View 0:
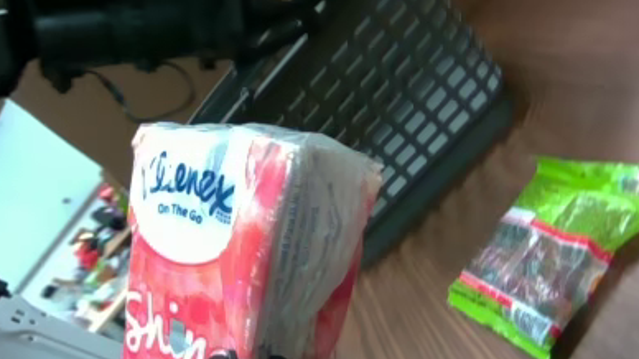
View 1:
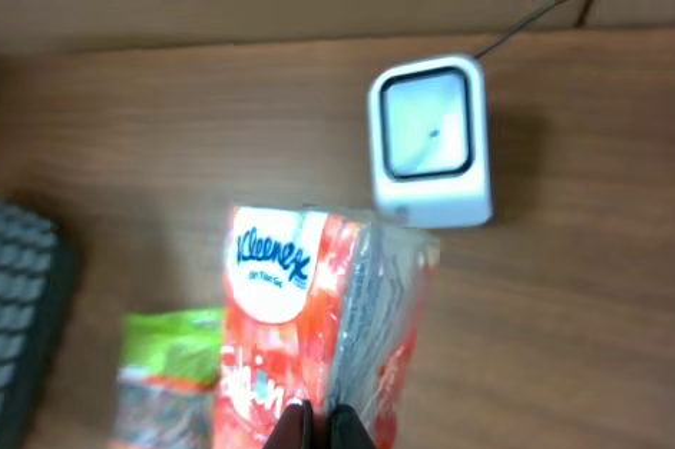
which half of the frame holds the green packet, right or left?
Left.
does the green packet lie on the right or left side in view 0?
Right.
